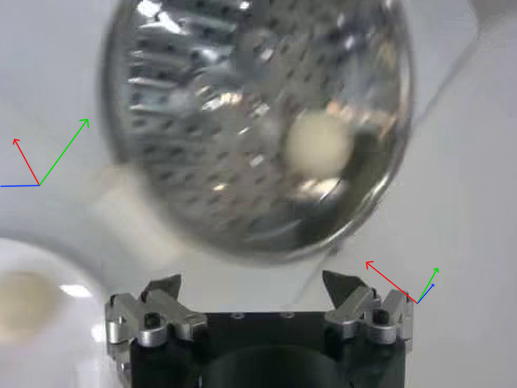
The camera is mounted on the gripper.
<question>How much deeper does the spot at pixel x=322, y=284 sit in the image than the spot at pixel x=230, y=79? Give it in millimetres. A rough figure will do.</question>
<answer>253 mm</answer>
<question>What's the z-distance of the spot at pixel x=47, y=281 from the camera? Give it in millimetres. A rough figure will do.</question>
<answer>407 mm</answer>
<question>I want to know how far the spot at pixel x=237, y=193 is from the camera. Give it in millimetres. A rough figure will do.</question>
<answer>360 mm</answer>
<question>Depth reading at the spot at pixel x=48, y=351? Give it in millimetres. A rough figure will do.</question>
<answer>416 mm</answer>
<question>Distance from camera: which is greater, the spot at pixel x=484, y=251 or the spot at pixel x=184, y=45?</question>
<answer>the spot at pixel x=484, y=251</answer>
